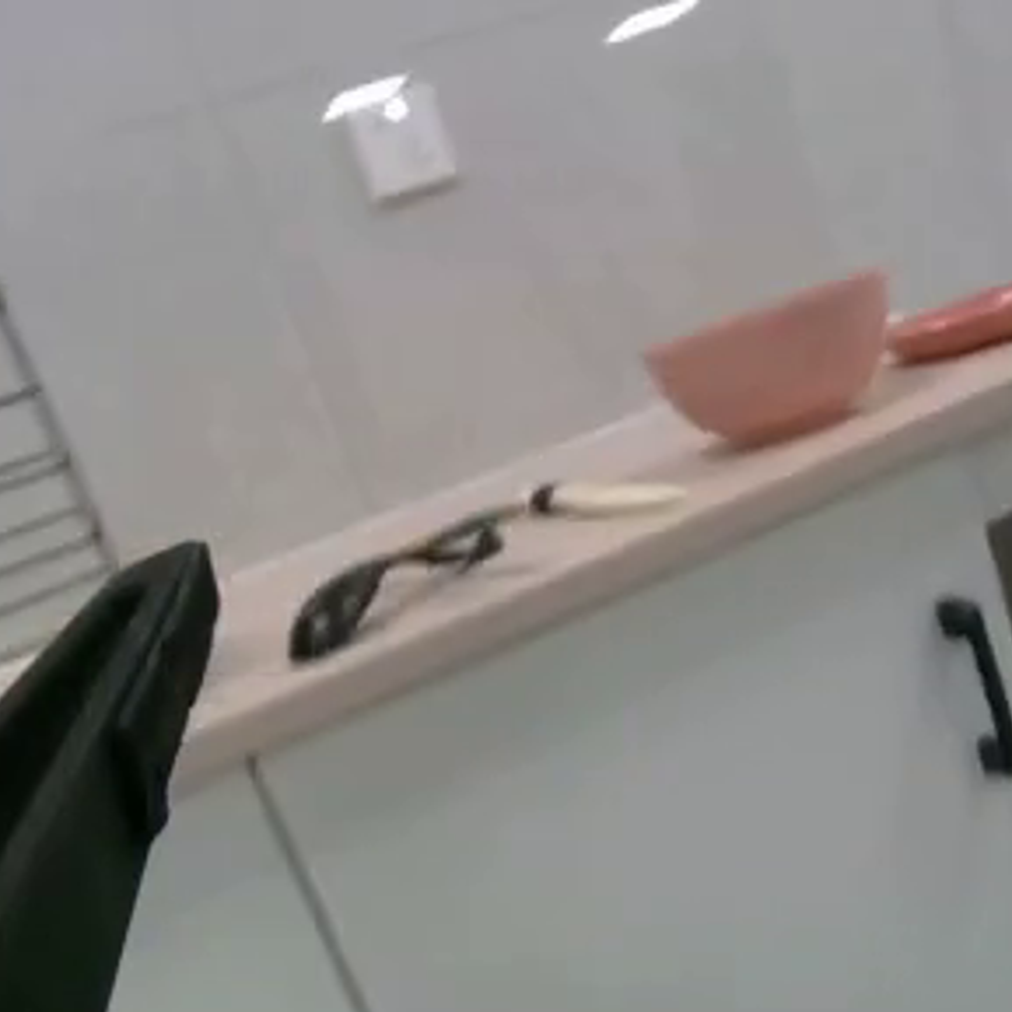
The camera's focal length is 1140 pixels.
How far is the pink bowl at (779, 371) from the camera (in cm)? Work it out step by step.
Real span ≈ 12.7 cm
Endpoints: (678, 409), (885, 333)
Span in pixels = √((885 − 678)² + (409 − 333)²) = 221 px
Depth = focal length × real span ÷ span in pixels = 1140 × 12.7 ÷ 221 = 65.5 cm
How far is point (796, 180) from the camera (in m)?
1.231
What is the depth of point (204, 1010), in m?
0.502
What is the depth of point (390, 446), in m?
1.100
